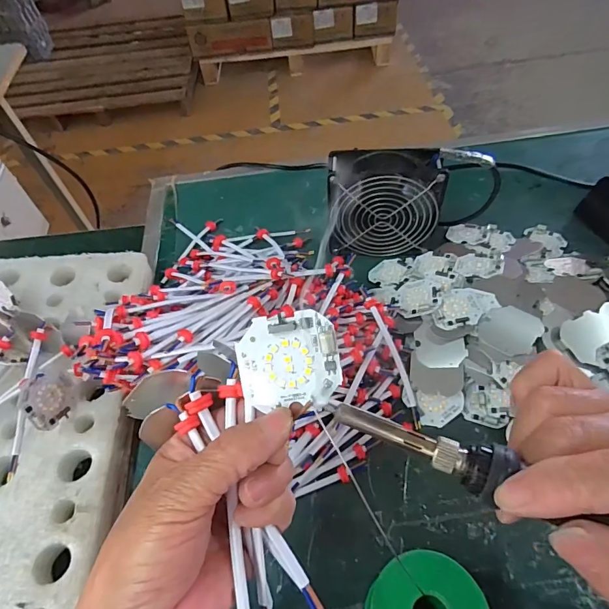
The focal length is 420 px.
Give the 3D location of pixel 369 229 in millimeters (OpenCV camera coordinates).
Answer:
(72, -84, 467)

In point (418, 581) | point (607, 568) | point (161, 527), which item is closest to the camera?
point (607, 568)

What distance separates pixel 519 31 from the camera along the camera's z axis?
6.904 feet

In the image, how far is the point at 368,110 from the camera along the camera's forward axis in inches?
80.94

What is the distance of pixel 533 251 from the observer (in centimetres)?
46.8

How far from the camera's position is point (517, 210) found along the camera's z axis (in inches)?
20.57

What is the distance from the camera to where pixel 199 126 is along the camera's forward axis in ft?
6.69

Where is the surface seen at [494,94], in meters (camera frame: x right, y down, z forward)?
(0.899, -0.992, 1.980)

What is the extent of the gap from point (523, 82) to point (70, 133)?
2.32m

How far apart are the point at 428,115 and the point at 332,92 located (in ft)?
1.67

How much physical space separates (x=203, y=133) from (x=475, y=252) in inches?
72.62

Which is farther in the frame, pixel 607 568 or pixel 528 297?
pixel 528 297

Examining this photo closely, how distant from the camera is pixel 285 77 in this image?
2201mm

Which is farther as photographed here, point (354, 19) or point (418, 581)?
point (354, 19)

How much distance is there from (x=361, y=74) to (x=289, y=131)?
2.129 feet

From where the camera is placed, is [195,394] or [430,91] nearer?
[195,394]

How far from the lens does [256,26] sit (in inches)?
80.81

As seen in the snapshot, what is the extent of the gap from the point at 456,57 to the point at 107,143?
6.136 feet

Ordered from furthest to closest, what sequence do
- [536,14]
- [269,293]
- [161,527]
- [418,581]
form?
[536,14]
[269,293]
[418,581]
[161,527]

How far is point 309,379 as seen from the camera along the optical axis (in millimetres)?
196

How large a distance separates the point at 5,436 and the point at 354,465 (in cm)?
30.7

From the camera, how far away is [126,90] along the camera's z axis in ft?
6.93

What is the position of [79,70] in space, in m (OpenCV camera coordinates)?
(-1.190, -1.238, 2.217)
